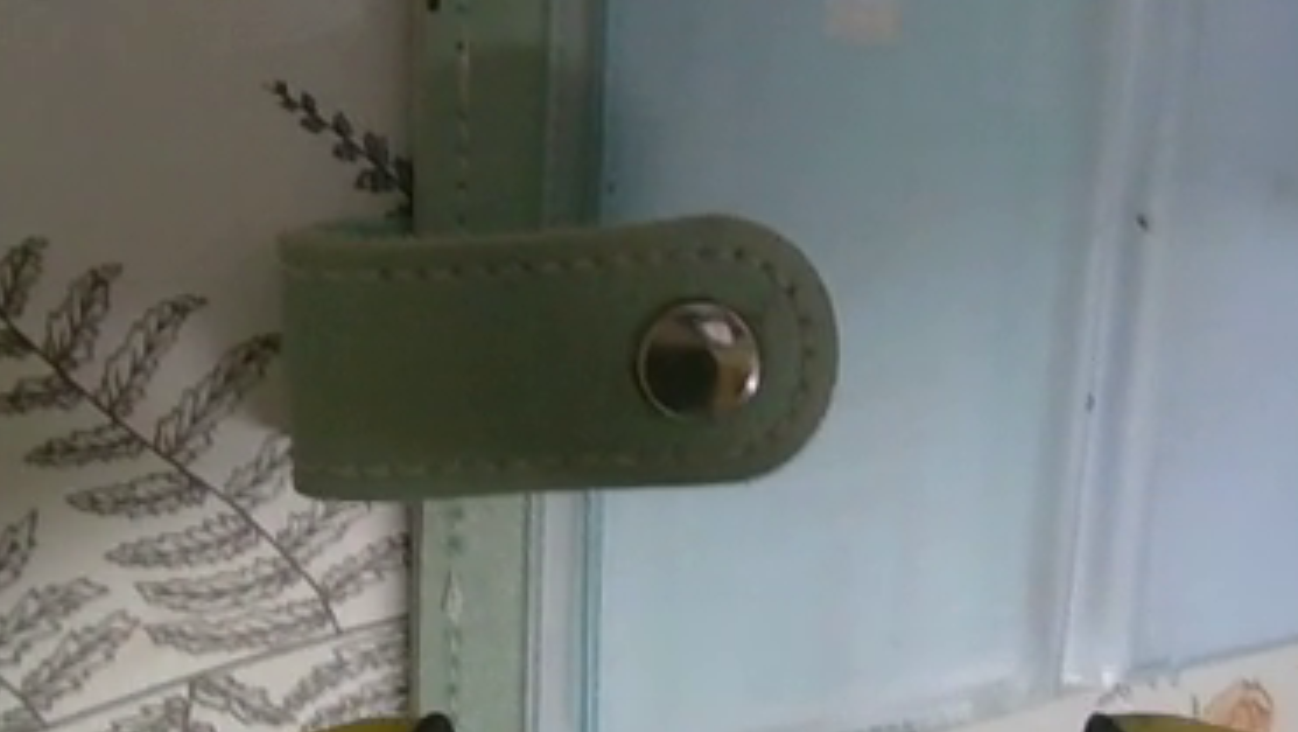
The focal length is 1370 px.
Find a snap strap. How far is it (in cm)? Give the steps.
Location: (561, 355)
Edge pixels: (284, 365), (837, 349)
Size in pixels = √((837 − 284)² + (365 − 349)²) = 553 px
Physical size ≈ 4.5 cm
Depth = focal length × physical size ÷ size in pixels = 1370 × 4.5 ÷ 553 = 11.1 cm
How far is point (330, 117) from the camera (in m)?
0.116
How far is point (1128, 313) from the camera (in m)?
0.156
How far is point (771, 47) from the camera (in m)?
0.127
